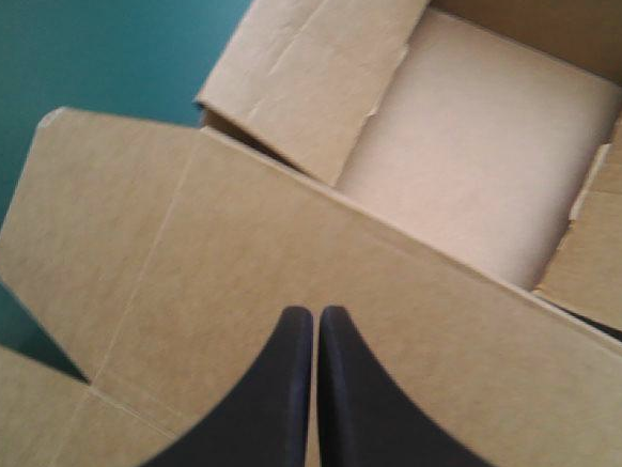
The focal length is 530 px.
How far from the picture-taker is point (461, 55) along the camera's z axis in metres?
0.401

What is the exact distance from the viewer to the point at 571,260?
33.7cm

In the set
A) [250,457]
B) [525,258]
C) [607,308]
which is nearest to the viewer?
[250,457]

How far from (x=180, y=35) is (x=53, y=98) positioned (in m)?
0.110

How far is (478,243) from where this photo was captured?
373 mm

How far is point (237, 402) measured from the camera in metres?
0.081

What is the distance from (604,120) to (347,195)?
0.195 meters

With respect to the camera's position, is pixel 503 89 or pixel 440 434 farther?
pixel 503 89

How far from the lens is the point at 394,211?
381 mm

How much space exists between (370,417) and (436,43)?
38.0 centimetres

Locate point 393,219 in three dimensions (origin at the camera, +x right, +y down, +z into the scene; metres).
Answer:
(0.060, -0.010, 0.380)

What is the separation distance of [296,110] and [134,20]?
20.0 centimetres

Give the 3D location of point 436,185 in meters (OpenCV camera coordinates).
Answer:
(0.091, -0.035, 0.383)

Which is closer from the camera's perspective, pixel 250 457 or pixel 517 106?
pixel 250 457

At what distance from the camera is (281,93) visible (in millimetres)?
307

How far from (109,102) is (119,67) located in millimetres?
30

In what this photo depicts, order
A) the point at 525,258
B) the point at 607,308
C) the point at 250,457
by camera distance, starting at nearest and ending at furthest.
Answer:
the point at 250,457 < the point at 607,308 < the point at 525,258

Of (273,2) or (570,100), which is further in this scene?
(570,100)

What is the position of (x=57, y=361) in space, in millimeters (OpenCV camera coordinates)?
(-177, 89, 376)

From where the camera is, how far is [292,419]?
7.7 centimetres

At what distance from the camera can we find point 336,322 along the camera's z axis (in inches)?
4.35

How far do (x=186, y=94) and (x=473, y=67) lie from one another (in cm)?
22.2

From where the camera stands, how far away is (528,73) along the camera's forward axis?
0.395 metres
